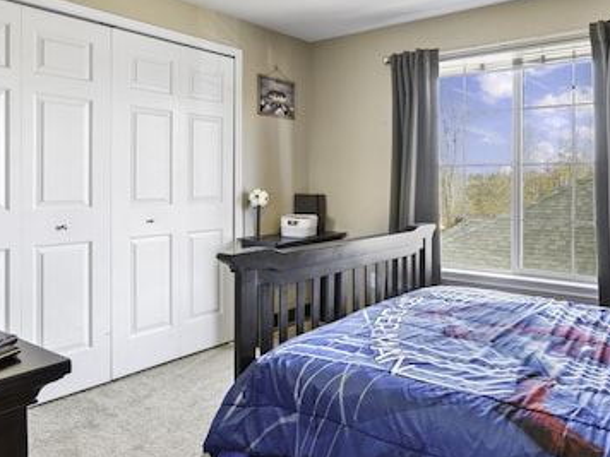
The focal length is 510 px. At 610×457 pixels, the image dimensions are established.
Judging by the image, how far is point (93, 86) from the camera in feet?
10.4

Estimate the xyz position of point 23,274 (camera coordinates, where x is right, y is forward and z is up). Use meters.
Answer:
(-1.52, 3.01, -0.24)

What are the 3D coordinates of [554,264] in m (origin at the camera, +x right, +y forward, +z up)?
(1.70, 3.33, -0.24)

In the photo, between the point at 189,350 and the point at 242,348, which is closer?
the point at 242,348

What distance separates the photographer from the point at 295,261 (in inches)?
88.1

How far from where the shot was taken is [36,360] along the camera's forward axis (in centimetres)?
113

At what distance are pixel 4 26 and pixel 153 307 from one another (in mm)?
1855

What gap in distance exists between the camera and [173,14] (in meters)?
3.51

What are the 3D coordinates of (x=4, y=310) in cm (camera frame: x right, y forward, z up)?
(-159, 296, -43)

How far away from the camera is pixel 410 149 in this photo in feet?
12.2

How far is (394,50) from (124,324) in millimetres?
2774

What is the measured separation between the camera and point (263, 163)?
13.8 feet

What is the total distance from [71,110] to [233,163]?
121cm

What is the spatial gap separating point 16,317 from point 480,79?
3.30 metres

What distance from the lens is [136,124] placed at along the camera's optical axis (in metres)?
3.39

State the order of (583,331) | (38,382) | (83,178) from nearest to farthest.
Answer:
(38,382), (583,331), (83,178)

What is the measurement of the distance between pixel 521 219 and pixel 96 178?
2.79m

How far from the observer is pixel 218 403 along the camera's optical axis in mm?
3017

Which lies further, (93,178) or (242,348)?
(93,178)

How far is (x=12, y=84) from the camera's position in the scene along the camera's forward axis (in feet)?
9.40

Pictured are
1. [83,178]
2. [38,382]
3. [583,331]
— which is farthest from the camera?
[83,178]

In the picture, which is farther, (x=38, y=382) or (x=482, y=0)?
(x=482, y=0)

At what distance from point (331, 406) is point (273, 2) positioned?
2.87 m
